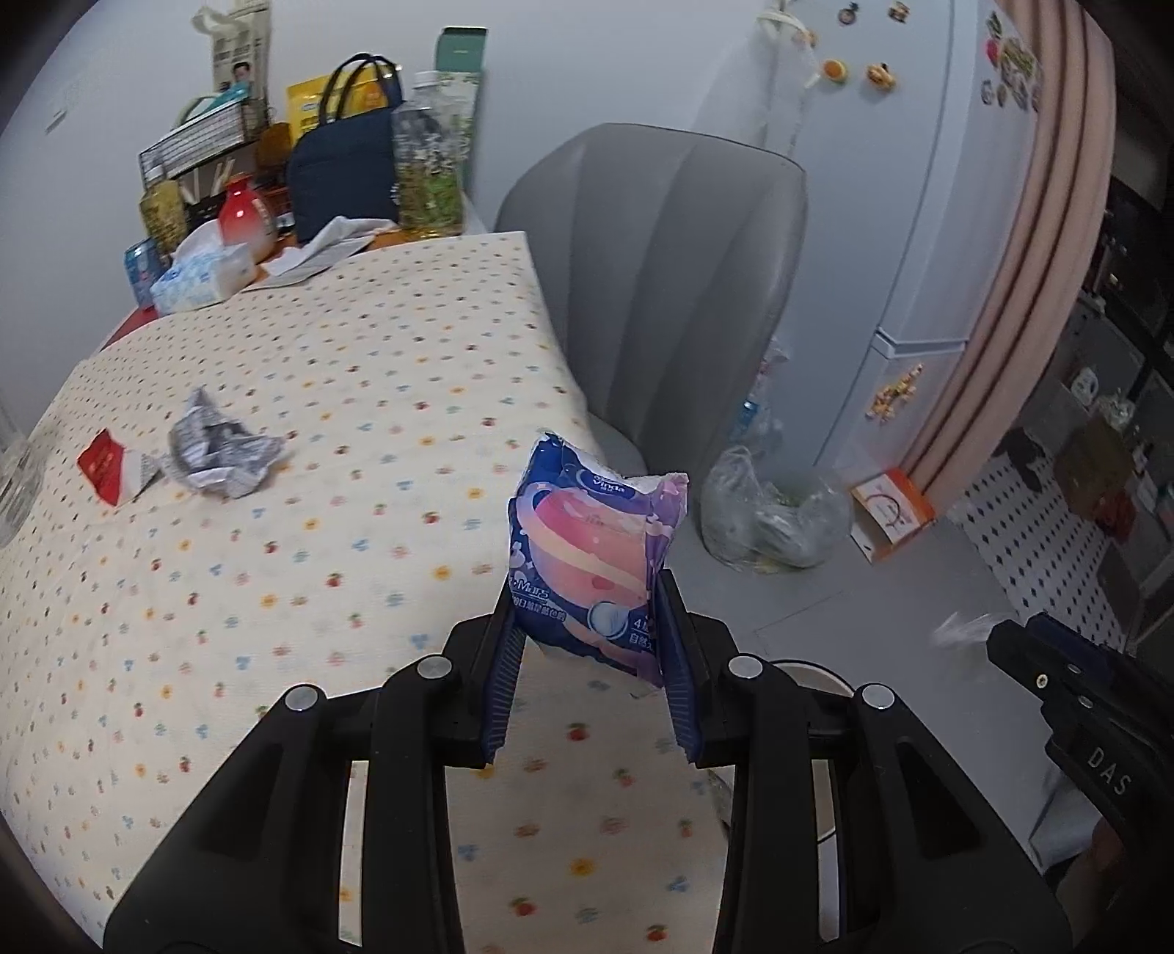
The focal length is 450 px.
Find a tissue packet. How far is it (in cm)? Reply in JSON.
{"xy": [593, 531], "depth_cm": 11.2}
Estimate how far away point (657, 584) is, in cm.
11.1
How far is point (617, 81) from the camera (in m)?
0.701
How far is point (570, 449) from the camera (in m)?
0.138
